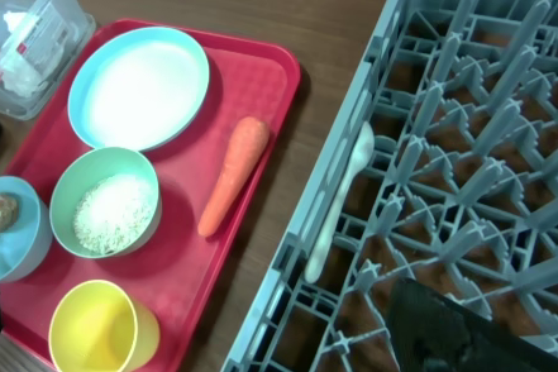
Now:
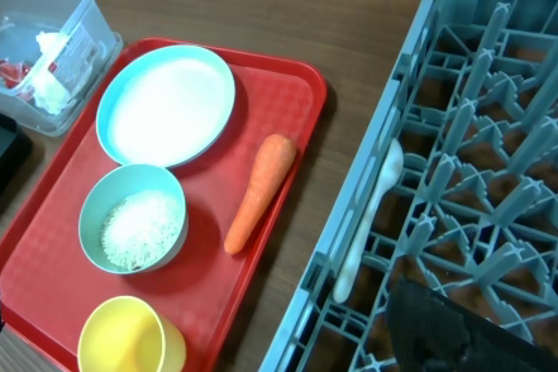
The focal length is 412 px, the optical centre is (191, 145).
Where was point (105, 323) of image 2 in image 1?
[77, 307]
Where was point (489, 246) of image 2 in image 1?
[453, 225]
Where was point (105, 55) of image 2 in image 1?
[77, 36]
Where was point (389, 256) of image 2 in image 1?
[359, 236]
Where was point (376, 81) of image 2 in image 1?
[348, 64]
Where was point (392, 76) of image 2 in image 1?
[364, 59]
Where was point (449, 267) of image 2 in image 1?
[416, 246]
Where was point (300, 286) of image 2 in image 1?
[272, 267]
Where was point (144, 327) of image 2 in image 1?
[117, 310]
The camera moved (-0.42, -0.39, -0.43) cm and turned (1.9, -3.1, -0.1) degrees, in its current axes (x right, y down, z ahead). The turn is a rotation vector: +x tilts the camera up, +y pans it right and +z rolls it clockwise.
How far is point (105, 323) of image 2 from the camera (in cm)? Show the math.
Match in image 1: (77, 307)
Lens distortion: small
With the camera's turn undone = (77, 307) rotated by (-1.9, 3.1, 0.1) degrees = (99, 320)
Disparity in x = 99 - 105 = -6 px, too small to triangulate
Estimated depth ~ 34.3 cm
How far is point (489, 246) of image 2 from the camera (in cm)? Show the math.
Match in image 1: (453, 225)
Lens distortion: small
With the camera's turn undone = (453, 225) rotated by (-1.9, 3.1, 0.1) degrees = (487, 243)
Disparity in y = 243 - 246 = -3 px, too small to triangulate
Estimated depth ~ 33.1 cm
